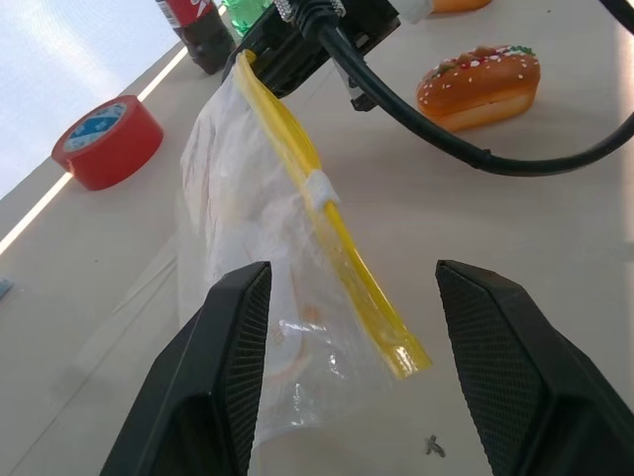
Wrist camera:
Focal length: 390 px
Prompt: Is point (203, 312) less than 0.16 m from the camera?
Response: yes

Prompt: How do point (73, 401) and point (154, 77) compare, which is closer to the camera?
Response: point (73, 401)

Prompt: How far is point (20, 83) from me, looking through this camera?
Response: 0.656 m

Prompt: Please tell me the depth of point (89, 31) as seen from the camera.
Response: 0.711 m

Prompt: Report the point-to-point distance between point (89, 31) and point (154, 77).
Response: 0.242 m

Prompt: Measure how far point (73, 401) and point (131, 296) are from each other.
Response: 0.075 m

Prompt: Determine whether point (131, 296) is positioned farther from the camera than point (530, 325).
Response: yes

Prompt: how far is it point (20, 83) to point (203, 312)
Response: 0.808 m

